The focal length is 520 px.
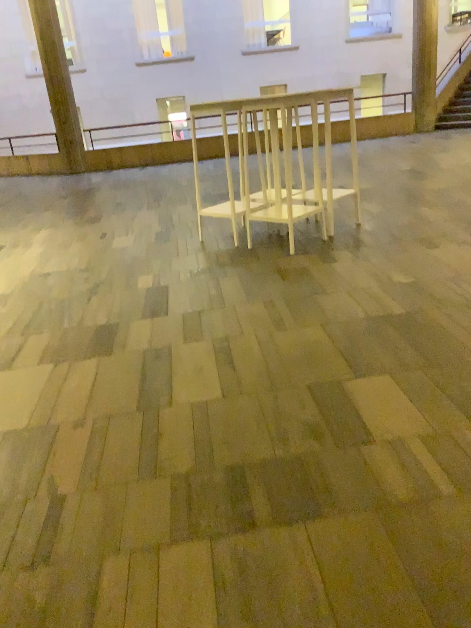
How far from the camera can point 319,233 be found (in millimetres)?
4457

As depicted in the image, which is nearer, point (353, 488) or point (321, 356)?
point (353, 488)

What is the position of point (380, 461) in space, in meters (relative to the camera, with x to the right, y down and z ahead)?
(0.50, 0.52, 1.77)

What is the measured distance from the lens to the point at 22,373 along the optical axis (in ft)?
8.78

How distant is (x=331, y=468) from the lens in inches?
69.3

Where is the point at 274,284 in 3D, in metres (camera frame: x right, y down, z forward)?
(0.27, -0.15, 3.48)

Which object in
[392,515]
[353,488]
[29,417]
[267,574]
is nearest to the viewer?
[267,574]

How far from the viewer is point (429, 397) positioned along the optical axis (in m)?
2.08

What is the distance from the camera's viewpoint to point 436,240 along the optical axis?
4.07 meters

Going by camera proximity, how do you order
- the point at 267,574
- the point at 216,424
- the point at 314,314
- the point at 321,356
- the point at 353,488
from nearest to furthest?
the point at 267,574
the point at 353,488
the point at 216,424
the point at 321,356
the point at 314,314

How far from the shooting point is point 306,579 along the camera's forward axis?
4.46 feet

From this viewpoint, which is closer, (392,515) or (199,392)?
(392,515)

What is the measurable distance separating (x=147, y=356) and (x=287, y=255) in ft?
5.69

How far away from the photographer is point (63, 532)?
5.26ft

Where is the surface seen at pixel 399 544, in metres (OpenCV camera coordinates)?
(0.46, 0.66, 1.44)

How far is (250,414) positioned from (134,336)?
1.09 m

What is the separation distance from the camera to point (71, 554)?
4.99 ft

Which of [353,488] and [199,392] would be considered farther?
[199,392]

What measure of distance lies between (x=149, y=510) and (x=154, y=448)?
319mm

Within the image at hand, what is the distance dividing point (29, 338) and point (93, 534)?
1.77 meters

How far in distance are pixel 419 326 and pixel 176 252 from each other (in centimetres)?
232

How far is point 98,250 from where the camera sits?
15.6 feet

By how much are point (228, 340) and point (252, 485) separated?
113 cm
